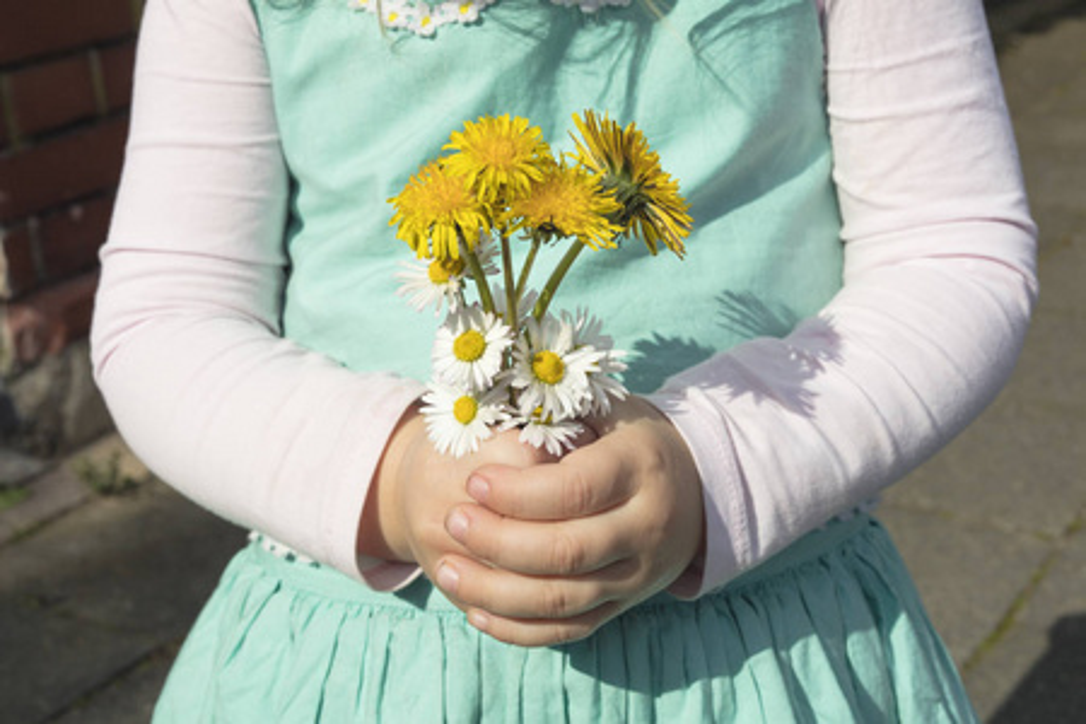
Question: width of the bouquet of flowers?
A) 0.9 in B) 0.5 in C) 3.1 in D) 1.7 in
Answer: C

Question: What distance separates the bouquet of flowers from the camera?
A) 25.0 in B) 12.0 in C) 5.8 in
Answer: A

